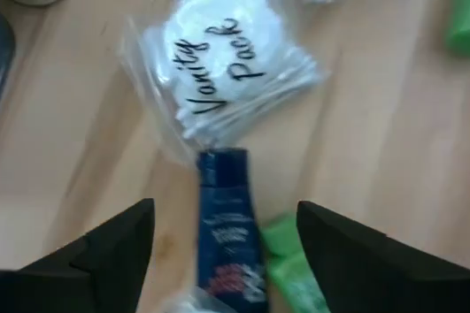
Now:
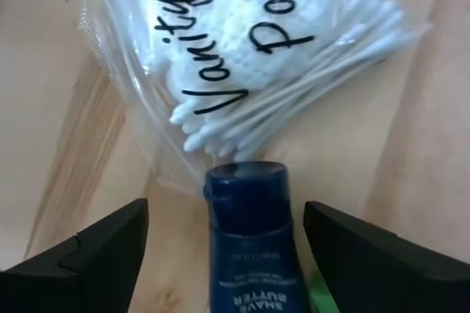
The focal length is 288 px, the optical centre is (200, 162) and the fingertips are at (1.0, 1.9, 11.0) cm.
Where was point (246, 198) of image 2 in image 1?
[224, 165]
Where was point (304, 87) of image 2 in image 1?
[260, 102]
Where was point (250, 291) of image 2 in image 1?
[222, 227]
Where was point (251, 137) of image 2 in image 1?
[227, 132]
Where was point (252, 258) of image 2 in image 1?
[225, 202]
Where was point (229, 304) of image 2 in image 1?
[210, 235]
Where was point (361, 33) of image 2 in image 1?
[292, 73]
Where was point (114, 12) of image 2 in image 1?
[145, 49]
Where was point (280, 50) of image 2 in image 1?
[245, 79]
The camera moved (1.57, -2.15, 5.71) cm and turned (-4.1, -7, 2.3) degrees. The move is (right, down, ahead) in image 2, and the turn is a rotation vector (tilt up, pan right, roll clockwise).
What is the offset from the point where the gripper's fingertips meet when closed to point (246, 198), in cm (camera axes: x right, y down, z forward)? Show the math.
In image 1: (224, 165)
Lens distortion: small
With the camera's turn undone = (224, 165) rotated by (4.1, 7, -2.3) degrees = (260, 143)
Disparity in y = 143 - 198 = -55 px
Pixels from centre = 143 - 162 = -19 px
Depth = (focal length * move down - pixels from centre * move ahead) / disparity = (288 * (-2.15) - (-19) * 5.71) / (-55) = (-619.2 - (-108.49)) / (-55) = -510.71 / (-55) = 9.3 cm
Right of the camera = (x - centre x) * depth / focal length = (246 - 200) * 9.3 / 288 = 1.5 cm
Down from the camera = (y - centre y) * depth / focal length = (198 - 162) * 9.3 / 288 = 1.2 cm
Offset = (right, down, depth) - fingertips = (1.5, 1.2, 9.3) - (1.0, 1.9, 11.0) = (0.5, -0.7, -1.7) cm
Between the fingers? maybe
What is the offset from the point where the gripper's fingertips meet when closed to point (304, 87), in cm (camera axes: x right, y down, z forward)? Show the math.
In image 1: (260, 102)
Lens distortion: small, but the shift is too small to rely on once the turn is undone
Depth by eye ≈ 10.3 cm
Right of the camera = (x - centre x) * depth / focal length = (304 - 200) * 10.3 / 288 = 3.7 cm
Down from the camera = (y - centre y) * depth / focal length = (87 - 162) * 10.3 / 288 = -2.7 cm
Offset = (right, down, depth) - fingertips = (3.7, -2.7, 10.3) - (1.0, 1.9, 11.0) = (2.7, -4.6, -0.7) cm
Between the fingers? no
